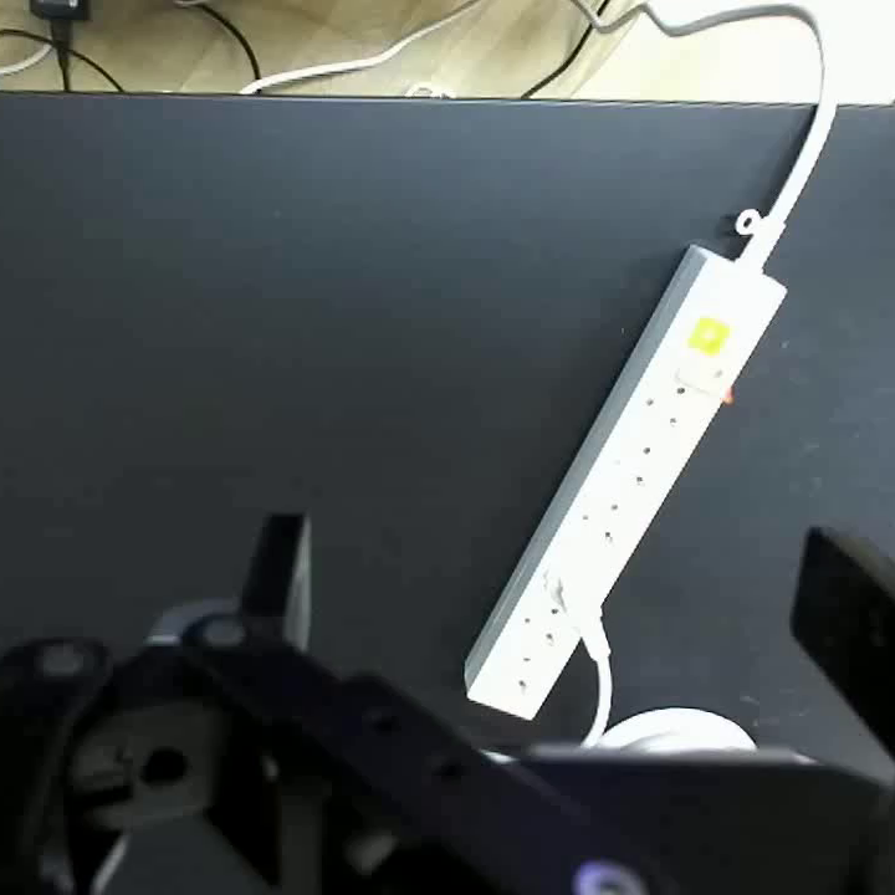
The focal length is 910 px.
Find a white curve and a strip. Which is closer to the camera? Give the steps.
White curve: pixel (679, 731), depth ≈ 65.7 cm
Strip: pixel (630, 480), depth ≈ 56.5 cm
Compare the depths: 56.5 < 65.7
Closer: strip
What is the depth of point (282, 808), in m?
0.098
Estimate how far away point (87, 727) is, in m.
0.098
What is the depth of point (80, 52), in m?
1.272
